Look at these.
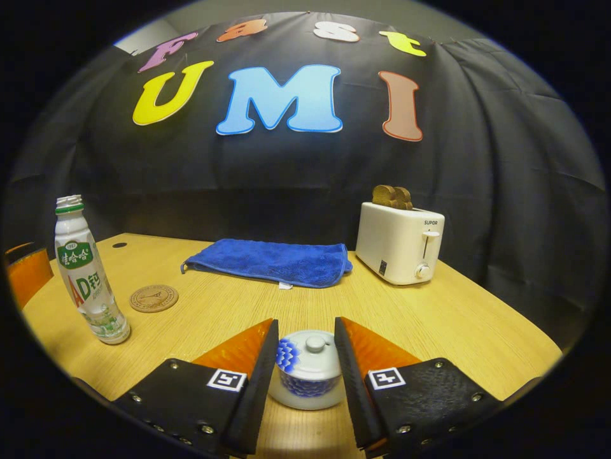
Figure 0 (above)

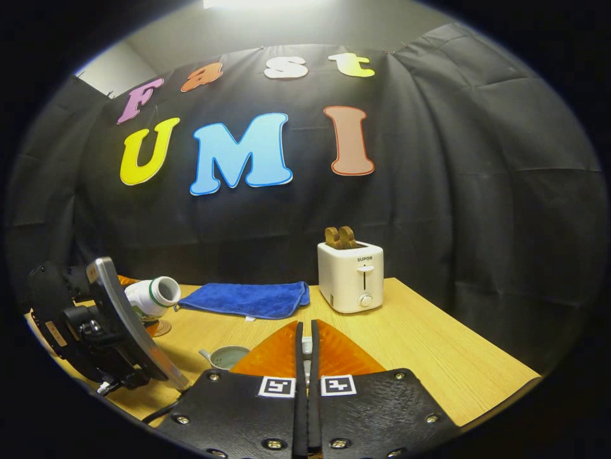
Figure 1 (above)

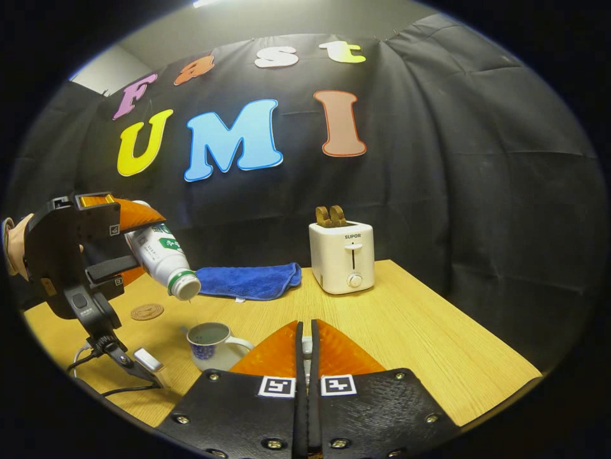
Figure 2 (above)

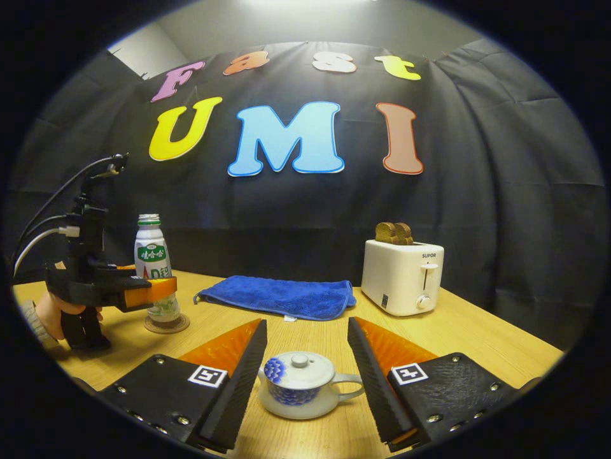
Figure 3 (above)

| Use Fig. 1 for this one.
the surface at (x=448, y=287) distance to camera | 506mm. |
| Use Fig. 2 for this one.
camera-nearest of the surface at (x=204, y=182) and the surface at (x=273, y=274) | The surface at (x=273, y=274). |
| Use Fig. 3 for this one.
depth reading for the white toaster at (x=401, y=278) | 354mm. |
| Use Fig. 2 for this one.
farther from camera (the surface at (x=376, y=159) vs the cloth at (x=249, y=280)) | The surface at (x=376, y=159). |
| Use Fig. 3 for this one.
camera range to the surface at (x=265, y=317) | 376mm. |
